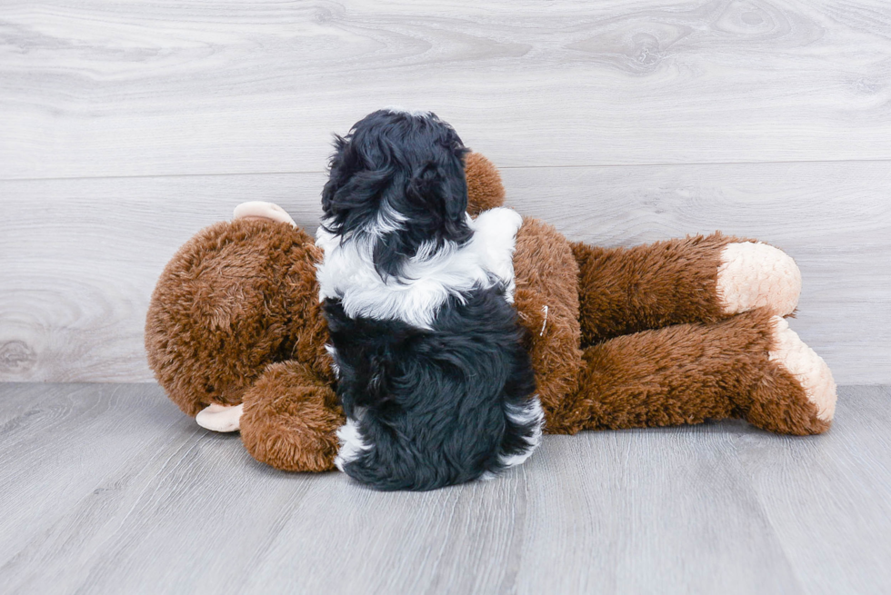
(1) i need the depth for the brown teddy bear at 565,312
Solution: The brown teddy bear at 565,312 sits about 73.3 cm away.
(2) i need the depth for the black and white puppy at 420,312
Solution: The black and white puppy at 420,312 sits about 66.2 cm away.
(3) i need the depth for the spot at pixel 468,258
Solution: The spot at pixel 468,258 sits about 68.2 cm away.
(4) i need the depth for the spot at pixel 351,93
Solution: The spot at pixel 351,93 sits about 80.9 cm away.
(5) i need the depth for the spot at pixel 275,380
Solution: The spot at pixel 275,380 sits about 72.7 cm away.
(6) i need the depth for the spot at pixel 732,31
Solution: The spot at pixel 732,31 sits about 77.7 cm away.
